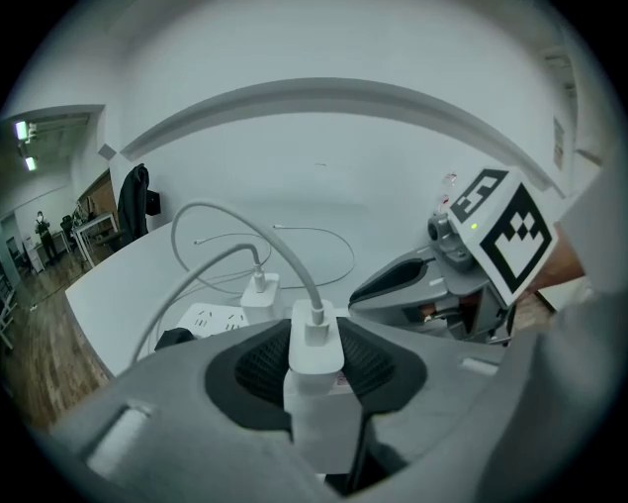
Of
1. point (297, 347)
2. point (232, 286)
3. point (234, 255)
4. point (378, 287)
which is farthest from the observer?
point (234, 255)

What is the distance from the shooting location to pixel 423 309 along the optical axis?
10.3cm

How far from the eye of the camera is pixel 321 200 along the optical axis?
1.03 metres

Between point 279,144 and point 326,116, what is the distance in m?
0.37

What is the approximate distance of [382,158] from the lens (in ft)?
2.76

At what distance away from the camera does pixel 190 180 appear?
104.6 cm

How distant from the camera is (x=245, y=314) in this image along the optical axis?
0.12 m

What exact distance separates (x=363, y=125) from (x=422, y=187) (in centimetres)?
59.5

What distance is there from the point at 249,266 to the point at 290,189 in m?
0.87

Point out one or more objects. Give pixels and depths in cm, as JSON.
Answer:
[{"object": "white charger", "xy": [315, 360], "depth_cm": 8.0}]

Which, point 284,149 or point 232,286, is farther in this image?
point 284,149

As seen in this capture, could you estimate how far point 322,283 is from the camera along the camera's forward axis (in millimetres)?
265

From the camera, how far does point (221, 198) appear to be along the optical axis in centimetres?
110.0

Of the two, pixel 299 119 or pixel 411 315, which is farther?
pixel 299 119

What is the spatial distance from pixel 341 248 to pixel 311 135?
87.9cm

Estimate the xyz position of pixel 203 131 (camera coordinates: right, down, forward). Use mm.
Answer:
(-903, -978, 838)

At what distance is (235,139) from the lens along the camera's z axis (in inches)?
34.29

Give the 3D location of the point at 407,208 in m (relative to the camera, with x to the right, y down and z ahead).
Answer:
(0.692, -0.316, 0.969)
